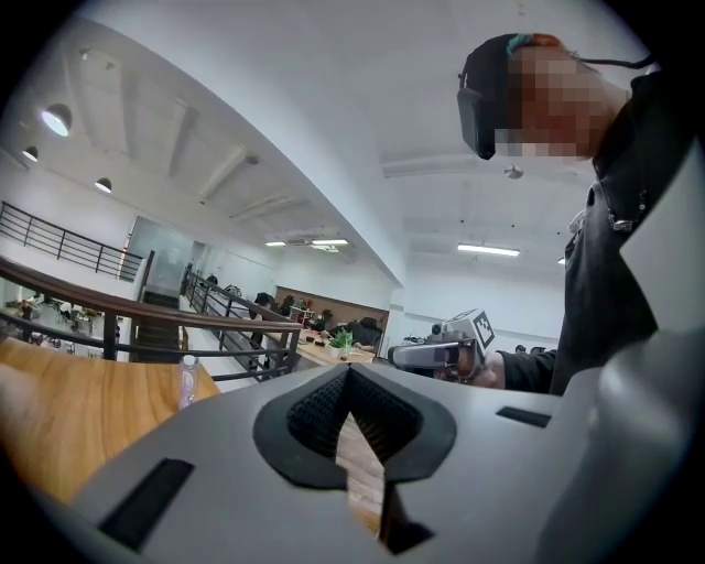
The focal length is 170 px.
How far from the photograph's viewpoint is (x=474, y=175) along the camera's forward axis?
146.0cm

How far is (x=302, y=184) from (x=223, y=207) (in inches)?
185.52

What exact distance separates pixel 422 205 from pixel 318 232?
2.606m

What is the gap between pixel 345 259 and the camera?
4.545 meters

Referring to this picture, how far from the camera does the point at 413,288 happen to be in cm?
356.5

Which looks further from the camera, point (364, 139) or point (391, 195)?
point (391, 195)

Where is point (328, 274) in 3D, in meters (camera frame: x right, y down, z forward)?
(-0.623, -0.272, 4.717)

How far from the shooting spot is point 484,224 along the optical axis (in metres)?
2.241

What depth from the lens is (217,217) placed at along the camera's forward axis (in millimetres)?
4050

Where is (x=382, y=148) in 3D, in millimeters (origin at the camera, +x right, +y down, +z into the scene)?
(384, -1631, 1649)

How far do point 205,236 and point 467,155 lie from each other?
6.174 m

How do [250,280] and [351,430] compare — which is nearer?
[351,430]

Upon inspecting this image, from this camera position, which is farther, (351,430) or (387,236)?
(387,236)

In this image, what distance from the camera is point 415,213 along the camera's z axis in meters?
2.591

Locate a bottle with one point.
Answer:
[187,379]

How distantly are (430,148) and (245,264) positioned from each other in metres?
5.523

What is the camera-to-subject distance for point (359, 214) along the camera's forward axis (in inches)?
62.03

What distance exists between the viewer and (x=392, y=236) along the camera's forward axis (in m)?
2.523
